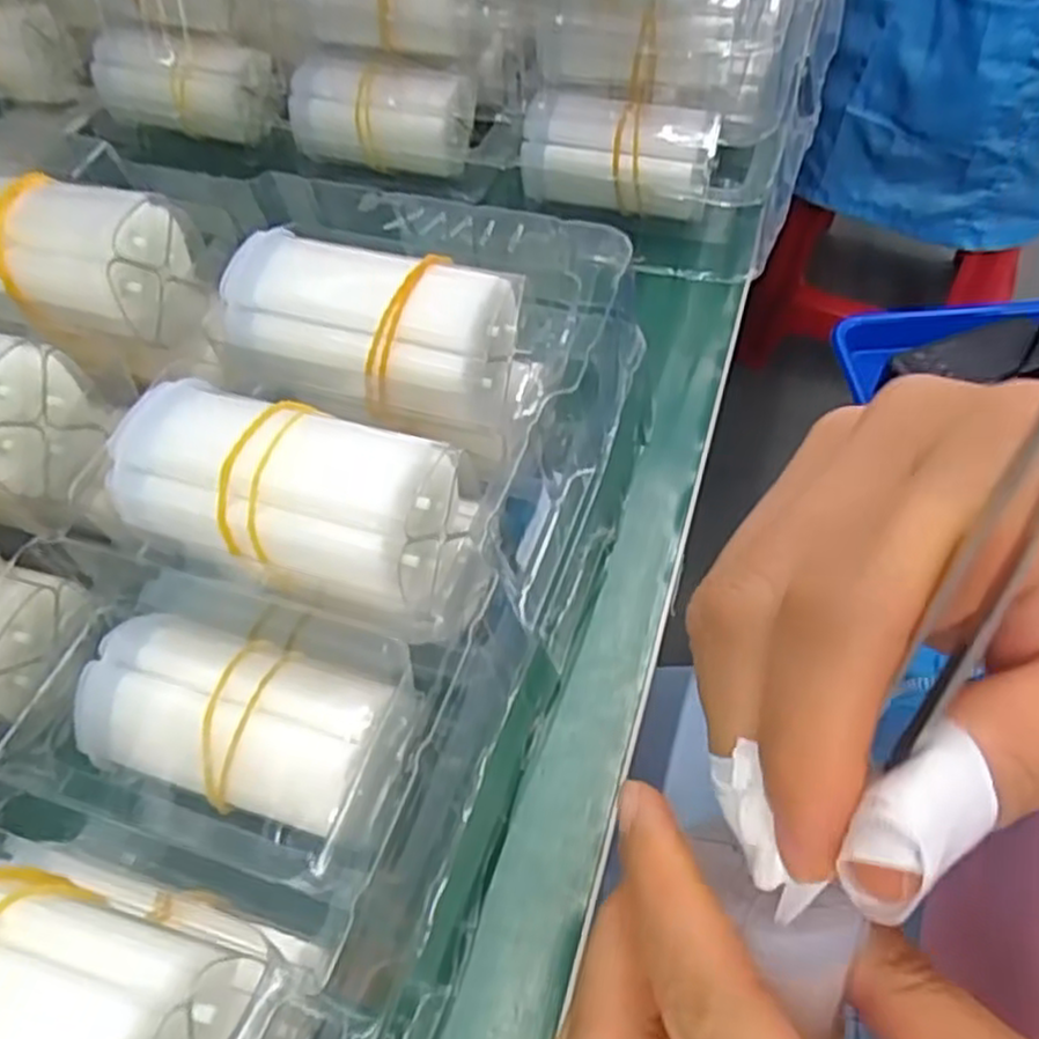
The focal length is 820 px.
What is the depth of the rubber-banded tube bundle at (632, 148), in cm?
29.6
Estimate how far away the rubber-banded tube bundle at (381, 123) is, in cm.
31.7
